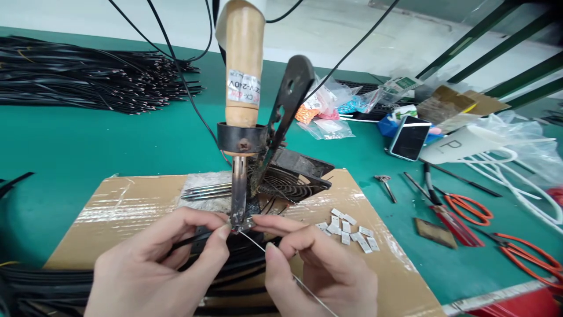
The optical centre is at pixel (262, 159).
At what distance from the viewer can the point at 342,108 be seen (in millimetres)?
466

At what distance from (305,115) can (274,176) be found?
0.329m

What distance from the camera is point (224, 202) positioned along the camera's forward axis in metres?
0.180

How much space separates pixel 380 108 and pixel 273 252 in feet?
2.111

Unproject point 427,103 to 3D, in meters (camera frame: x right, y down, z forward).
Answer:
(0.561, -0.254, 0.472)

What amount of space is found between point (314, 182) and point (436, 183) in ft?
1.295

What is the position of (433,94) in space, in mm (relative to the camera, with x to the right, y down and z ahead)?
(568, -288, 462)

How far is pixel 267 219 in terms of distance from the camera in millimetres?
137

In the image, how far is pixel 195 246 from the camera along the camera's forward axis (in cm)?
12.5

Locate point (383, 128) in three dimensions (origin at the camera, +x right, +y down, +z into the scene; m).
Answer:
(0.391, -0.134, 0.451)

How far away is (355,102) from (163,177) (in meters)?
0.594

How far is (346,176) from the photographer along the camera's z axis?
1.007 ft

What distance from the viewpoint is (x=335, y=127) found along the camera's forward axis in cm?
42.4

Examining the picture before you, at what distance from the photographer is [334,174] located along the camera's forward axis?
0.307 metres

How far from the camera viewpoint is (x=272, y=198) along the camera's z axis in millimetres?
240

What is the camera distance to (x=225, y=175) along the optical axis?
0.209m
